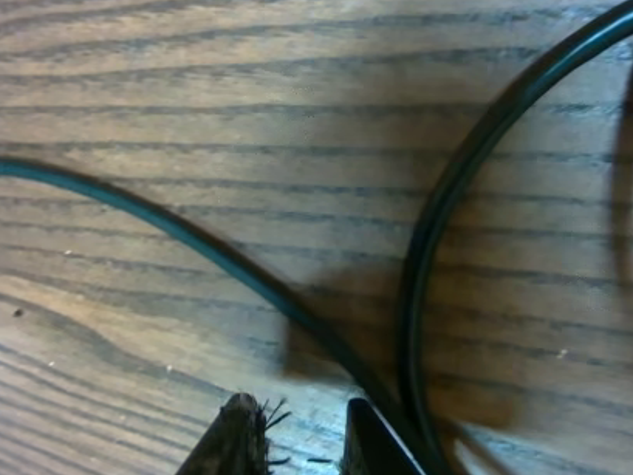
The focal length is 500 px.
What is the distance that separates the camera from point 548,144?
3.42 inches

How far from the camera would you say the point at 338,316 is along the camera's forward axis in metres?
0.103

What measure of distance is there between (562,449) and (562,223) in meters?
0.044

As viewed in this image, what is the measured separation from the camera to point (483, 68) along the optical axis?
0.087 metres

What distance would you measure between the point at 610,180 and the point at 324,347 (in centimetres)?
6.1

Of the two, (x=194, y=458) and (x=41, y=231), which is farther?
(x=41, y=231)

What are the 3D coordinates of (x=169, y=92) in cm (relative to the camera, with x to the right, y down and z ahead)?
(-3.1, -3.0, 10.4)

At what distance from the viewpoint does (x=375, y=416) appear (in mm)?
84

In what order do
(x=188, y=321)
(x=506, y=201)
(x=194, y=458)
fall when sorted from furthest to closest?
(x=188, y=321)
(x=506, y=201)
(x=194, y=458)

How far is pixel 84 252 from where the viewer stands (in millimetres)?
117

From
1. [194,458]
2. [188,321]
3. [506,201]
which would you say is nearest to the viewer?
[194,458]

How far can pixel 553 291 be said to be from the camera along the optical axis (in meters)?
0.091

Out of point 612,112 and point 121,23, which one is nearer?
point 612,112

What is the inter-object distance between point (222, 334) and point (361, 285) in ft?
0.112

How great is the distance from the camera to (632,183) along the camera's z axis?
84 millimetres

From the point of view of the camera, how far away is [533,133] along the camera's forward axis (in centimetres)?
8.7

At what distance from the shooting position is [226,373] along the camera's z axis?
0.113m

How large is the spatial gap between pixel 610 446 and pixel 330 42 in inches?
3.60

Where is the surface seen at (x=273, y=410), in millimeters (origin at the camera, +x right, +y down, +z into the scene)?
(-10, 39, 111)

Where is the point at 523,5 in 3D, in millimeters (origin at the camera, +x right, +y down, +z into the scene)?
(35, -39, 84)

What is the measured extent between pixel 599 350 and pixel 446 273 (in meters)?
0.030

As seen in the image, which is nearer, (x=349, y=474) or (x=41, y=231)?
(x=349, y=474)

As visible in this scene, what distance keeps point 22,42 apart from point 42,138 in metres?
0.022
